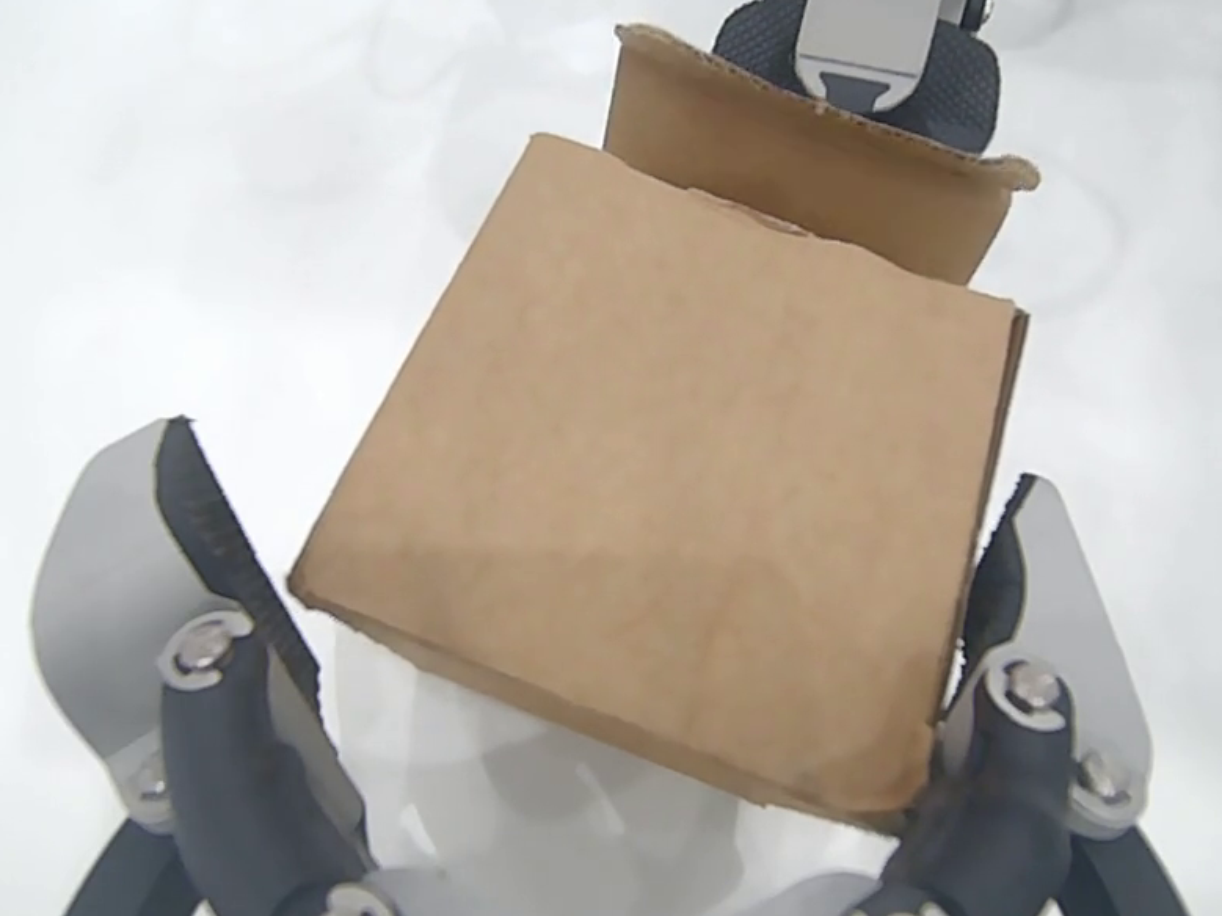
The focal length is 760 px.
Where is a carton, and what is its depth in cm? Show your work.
Location: (678, 454)
Endpoints: (437, 302), (980, 517)
Apparent size = sqrt((980 - 437)^2 + (517 - 302)^2) = 584 px
Physical size: about 8.4 cm
Distance from the camera = focal length * physical size / apparent size = 760 * 8.4 / 584 = 10.9 cm
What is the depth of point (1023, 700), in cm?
8.1
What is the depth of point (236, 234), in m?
0.201
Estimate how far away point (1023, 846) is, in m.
0.067
